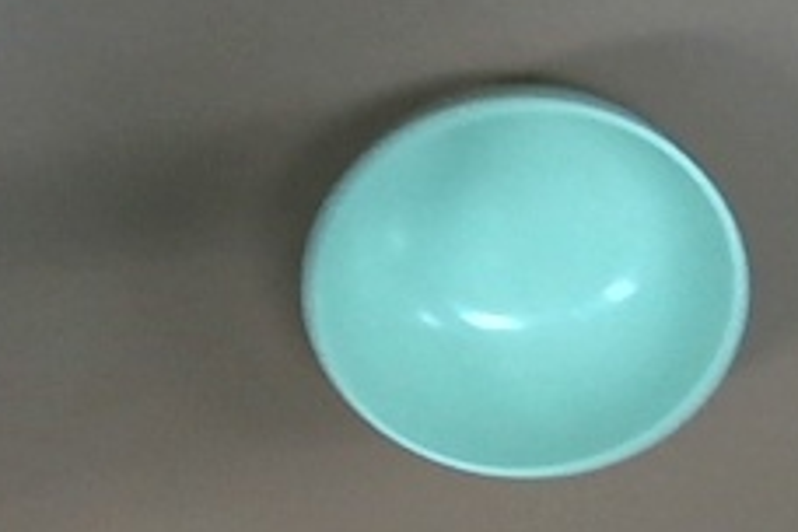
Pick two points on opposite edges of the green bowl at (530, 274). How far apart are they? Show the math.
True size ~ 13.1 cm
Opposite edges: (383, 430), (670, 143)
Apparent size = sqrt((670 - 383)**2 + (430 - 143)**2) = 406 px
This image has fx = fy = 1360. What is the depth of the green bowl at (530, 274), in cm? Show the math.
Depth = focal length * true size / apparent size = 1360 * 13.1 / 406 = 43.9 cm
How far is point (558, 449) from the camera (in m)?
0.452
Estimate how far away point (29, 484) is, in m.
0.524
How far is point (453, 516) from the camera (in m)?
0.530
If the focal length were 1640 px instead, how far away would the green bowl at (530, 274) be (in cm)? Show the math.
Depth = focal length * true size / apparent size = 1640 * 13.1 / 406 = 52.9 cm
